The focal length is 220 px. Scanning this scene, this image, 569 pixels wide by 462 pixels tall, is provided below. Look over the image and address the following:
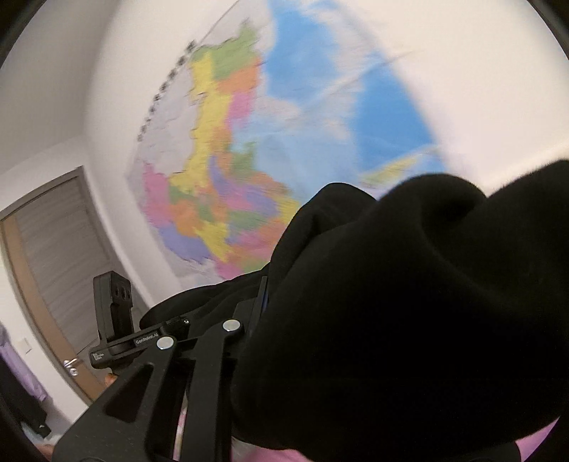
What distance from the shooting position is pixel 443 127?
17.8 cm

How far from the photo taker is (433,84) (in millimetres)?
160

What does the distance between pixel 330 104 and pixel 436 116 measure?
0.419 ft

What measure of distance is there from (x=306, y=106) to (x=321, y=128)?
0.118 feet

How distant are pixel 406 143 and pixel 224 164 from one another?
0.938ft

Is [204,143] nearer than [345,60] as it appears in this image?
No

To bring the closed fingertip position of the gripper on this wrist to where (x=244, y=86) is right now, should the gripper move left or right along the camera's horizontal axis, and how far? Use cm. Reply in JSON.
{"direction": "left", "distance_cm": 6.7}

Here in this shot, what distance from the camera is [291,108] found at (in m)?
0.259

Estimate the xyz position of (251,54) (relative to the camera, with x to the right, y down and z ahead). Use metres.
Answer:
(-0.055, -0.259, 0.244)

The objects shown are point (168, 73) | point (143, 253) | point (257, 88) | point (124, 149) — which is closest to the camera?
point (257, 88)

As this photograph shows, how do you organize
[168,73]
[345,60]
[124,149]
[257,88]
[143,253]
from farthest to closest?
[143,253]
[124,149]
[168,73]
[257,88]
[345,60]

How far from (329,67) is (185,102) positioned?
0.288 m

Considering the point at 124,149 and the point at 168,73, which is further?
the point at 124,149

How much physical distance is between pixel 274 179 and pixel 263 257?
0.527ft

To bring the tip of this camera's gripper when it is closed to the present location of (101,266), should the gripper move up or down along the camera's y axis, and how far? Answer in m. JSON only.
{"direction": "down", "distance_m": 0.174}

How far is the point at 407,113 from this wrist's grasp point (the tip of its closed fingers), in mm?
221

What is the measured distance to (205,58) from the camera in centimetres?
27.8

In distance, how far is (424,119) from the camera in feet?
0.613

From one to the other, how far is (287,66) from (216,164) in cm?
21.1

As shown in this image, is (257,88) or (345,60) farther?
(257,88)

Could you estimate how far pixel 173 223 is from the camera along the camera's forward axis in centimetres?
54.3

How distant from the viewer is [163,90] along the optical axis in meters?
0.359

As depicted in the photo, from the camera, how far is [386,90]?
0.192 meters

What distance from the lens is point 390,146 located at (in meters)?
0.223

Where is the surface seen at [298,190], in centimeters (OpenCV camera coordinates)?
(1.4, -5.7, 31.3)

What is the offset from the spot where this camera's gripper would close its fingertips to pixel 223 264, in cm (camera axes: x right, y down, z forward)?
(-15.5, 4.4, 37.0)

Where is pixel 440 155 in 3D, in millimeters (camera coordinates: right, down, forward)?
(172, -84, 195)
